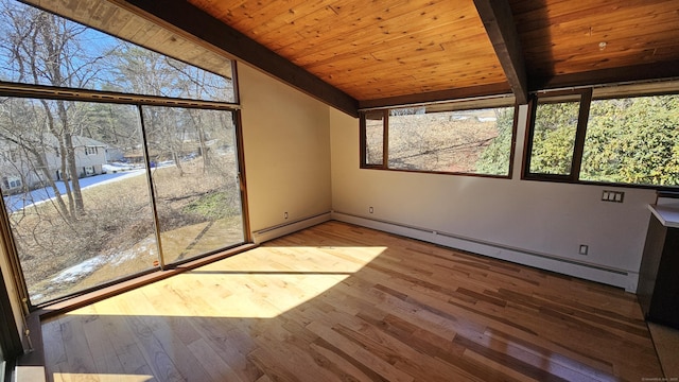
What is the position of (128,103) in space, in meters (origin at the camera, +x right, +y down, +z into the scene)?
(-2.10, -0.87, 2.67)

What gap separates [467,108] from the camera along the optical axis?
3479 millimetres

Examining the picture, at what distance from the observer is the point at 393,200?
14.4 feet

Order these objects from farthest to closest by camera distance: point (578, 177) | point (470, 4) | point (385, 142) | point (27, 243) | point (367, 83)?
point (385, 142) > point (367, 83) > point (578, 177) > point (27, 243) > point (470, 4)

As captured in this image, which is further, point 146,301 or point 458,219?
point 458,219

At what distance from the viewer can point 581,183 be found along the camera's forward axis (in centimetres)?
280

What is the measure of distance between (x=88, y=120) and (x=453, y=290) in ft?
12.6

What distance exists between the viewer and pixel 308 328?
2.22 m

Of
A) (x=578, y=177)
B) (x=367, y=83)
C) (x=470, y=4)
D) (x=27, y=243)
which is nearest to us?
(x=470, y=4)

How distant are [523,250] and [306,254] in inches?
107

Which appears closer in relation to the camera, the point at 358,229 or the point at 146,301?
the point at 146,301

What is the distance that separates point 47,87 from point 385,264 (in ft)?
11.9

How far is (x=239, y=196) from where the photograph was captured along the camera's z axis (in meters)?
3.79

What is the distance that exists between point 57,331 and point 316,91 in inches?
139

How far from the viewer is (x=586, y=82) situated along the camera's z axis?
2643 mm

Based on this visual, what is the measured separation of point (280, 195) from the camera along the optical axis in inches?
171

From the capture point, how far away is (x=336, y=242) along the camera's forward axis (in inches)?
161

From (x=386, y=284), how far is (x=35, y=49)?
369cm

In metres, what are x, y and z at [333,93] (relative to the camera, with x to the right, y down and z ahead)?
(-0.09, -1.44, 3.97)

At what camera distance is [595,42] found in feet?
7.27

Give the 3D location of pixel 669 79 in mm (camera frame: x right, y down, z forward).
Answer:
(2853, -966, 2309)

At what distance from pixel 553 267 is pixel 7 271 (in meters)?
5.13

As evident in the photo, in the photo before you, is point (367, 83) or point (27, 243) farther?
point (367, 83)
